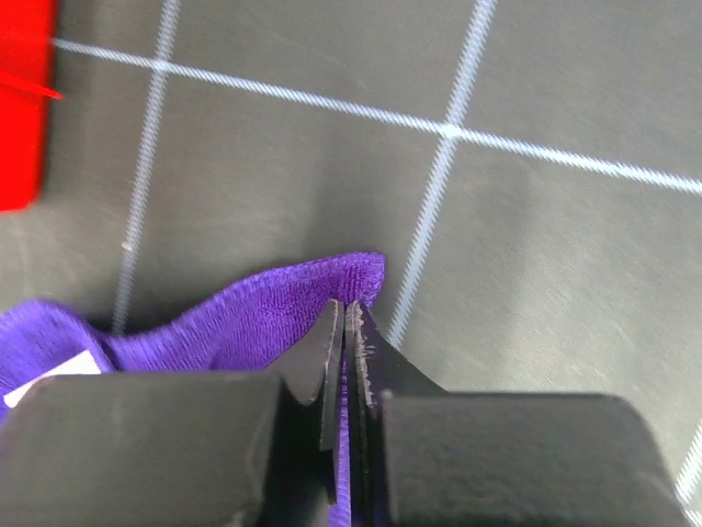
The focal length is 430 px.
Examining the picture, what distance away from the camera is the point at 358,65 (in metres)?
0.14

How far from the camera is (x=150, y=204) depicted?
155 millimetres

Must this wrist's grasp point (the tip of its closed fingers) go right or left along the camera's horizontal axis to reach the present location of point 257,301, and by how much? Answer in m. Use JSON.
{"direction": "left", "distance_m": 0.031}

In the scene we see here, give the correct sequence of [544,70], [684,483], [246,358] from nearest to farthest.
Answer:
1. [684,483]
2. [544,70]
3. [246,358]

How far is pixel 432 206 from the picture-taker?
5.61 inches

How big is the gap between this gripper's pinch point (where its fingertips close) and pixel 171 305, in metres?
0.07

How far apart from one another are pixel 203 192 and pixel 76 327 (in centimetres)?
6.2

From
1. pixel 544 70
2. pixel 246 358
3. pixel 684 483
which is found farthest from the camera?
pixel 246 358

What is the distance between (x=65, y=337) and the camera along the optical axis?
0.15 meters

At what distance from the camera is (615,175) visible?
134 mm

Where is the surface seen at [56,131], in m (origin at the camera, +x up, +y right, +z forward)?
(0.048, -0.109, 0.156)

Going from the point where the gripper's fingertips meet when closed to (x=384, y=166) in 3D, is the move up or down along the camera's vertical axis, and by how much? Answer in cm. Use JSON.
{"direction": "up", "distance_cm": 5.0}

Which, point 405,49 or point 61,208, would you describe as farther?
point 61,208

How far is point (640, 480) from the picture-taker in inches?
1.18

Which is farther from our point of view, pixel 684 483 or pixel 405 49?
pixel 405 49

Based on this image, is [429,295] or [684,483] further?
[429,295]

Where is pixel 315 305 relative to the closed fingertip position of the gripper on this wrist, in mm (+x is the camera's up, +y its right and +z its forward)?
(3, -10, -1)

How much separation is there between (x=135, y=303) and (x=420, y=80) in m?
0.13

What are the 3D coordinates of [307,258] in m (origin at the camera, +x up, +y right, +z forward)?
(0.002, -0.016, 0.150)

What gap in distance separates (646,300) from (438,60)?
0.336 feet

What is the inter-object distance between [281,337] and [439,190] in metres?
0.07

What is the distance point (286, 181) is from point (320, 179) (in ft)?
0.04

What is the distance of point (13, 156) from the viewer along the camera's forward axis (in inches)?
5.63

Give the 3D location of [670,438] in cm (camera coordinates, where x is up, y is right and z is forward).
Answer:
(-1.3, 2.4, 3.2)

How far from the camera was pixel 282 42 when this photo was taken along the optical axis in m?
0.14

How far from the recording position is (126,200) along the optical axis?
15.6 cm

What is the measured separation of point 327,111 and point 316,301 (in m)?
0.06
